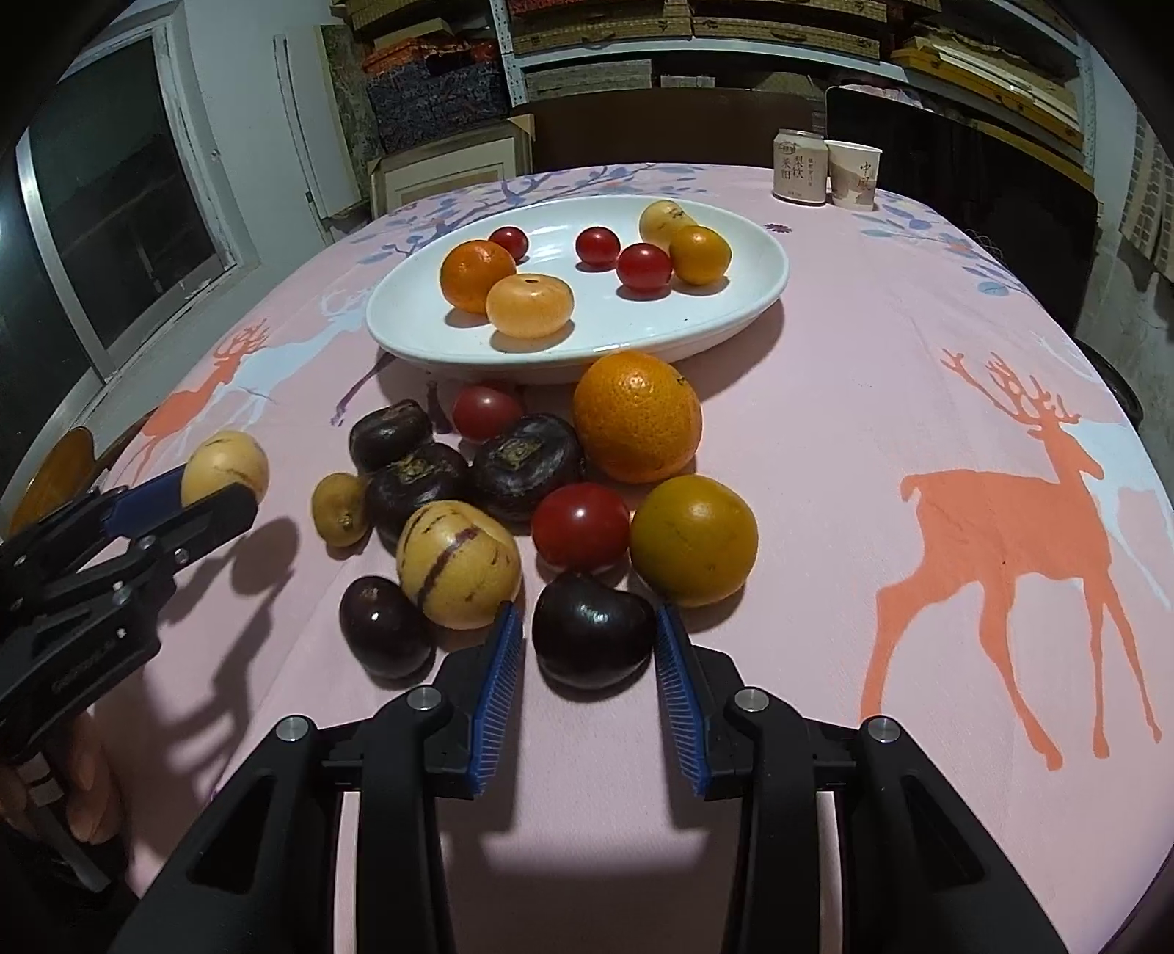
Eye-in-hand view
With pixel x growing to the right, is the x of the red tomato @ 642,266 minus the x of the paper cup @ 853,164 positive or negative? negative
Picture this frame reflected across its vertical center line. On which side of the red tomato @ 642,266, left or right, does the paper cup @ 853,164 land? left
